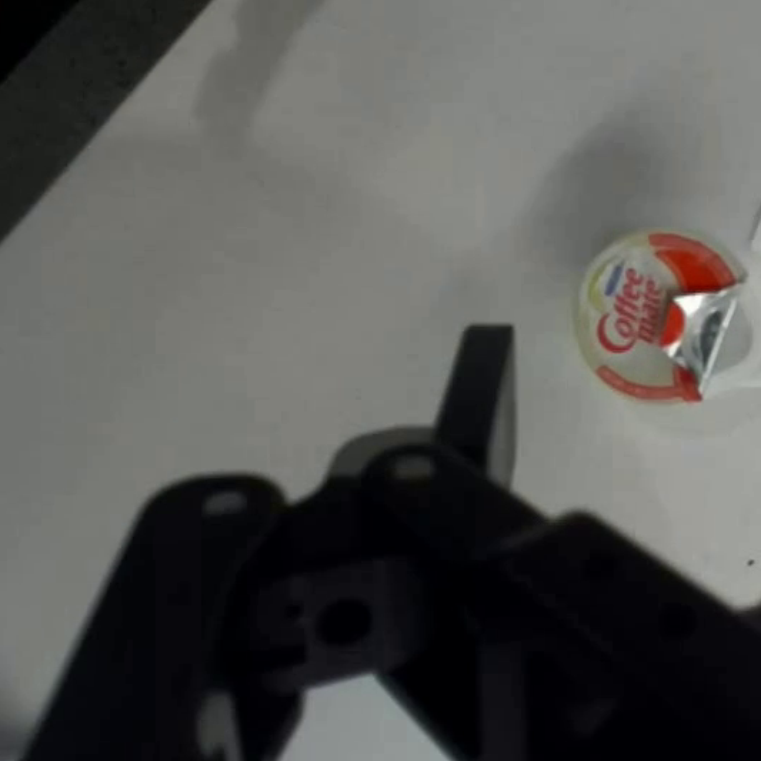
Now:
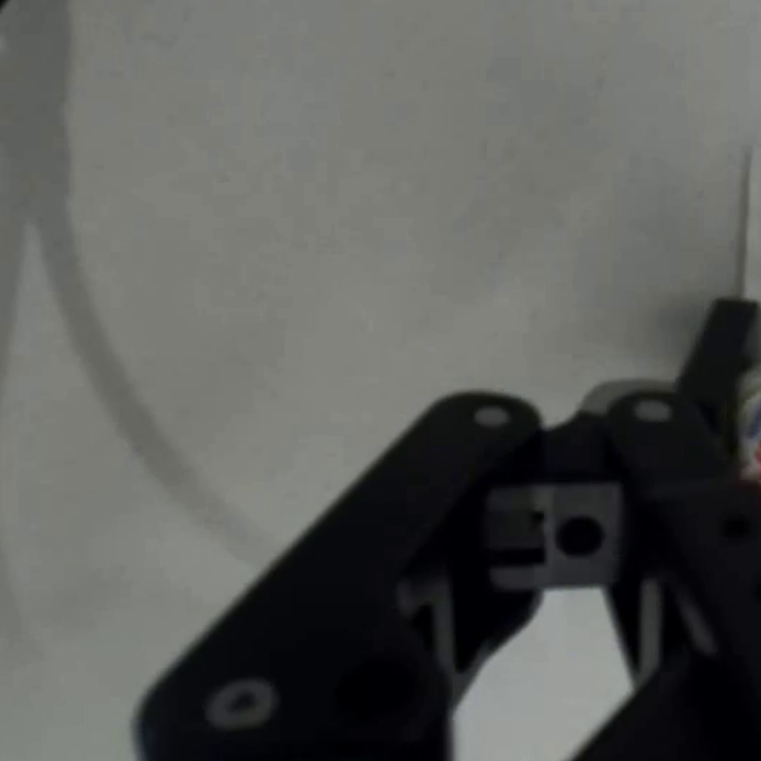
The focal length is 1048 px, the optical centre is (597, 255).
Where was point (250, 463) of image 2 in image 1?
[380, 353]
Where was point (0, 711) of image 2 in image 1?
hidden
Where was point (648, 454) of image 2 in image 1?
on the gripper
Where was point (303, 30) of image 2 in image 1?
[452, 24]
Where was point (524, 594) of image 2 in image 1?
on the gripper
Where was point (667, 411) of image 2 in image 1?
on the gripper
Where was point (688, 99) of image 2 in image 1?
[738, 96]
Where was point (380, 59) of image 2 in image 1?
[509, 50]
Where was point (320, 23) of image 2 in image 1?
[466, 20]
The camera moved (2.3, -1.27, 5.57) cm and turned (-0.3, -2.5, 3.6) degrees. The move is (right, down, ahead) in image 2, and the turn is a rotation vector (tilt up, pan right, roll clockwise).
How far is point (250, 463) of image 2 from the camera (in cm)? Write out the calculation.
In image 1: (380, 353)
Lens distortion: small
With the camera's turn undone = (380, 353) rotated by (0.3, 2.5, -3.6) degrees = (434, 359)
Shift in x = 434 − 250 = 184 px
Pixels from centre = 434 − 597 = -163 px
Depth = (focal length × move right − pixels from centre × move ahead) / shift = (1048 × 2.3 − (-163) × 5.57) / 184 = (2410.4 − (-907.91)) / 184 = 3318.31 / 184 = 18.0 cm
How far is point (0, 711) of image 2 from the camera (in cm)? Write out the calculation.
In image 1: hidden, so can't triangulate
Estimated depth ≈ 19.2 cm
